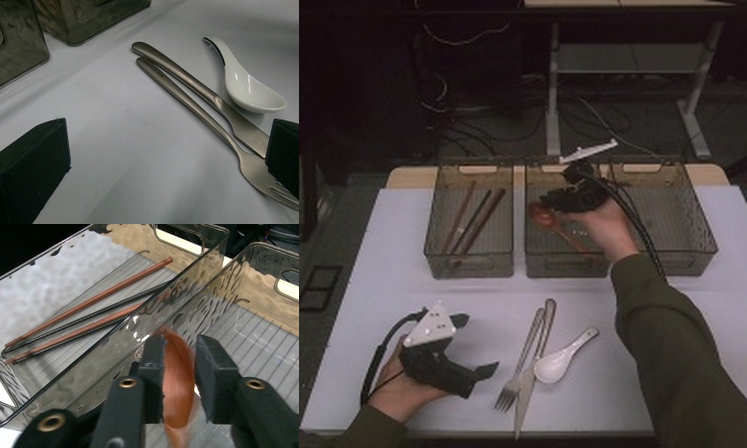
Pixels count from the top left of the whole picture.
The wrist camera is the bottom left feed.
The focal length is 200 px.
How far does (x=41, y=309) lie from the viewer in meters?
0.272

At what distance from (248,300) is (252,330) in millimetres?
40

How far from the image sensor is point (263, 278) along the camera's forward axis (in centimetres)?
20.7

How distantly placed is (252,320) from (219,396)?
18.5cm

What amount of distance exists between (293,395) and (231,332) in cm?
8.4

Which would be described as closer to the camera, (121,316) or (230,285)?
(230,285)

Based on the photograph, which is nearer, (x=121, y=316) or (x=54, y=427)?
(x=54, y=427)

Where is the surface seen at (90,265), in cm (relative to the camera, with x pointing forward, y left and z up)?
(28.6, 8.2, 9.8)

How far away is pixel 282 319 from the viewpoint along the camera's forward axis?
21.6cm

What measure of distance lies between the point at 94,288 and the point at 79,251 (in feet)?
0.177

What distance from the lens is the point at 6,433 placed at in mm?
204

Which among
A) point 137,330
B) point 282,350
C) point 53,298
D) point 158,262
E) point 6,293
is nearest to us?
point 137,330

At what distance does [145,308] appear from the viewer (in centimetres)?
16.7

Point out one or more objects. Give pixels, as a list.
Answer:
- orange spoon (178, 378)

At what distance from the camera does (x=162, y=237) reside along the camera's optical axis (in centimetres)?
28.8

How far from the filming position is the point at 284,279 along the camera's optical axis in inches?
7.64

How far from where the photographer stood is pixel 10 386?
207 millimetres

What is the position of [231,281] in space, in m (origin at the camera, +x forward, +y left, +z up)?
(0.208, -0.086, 0.057)
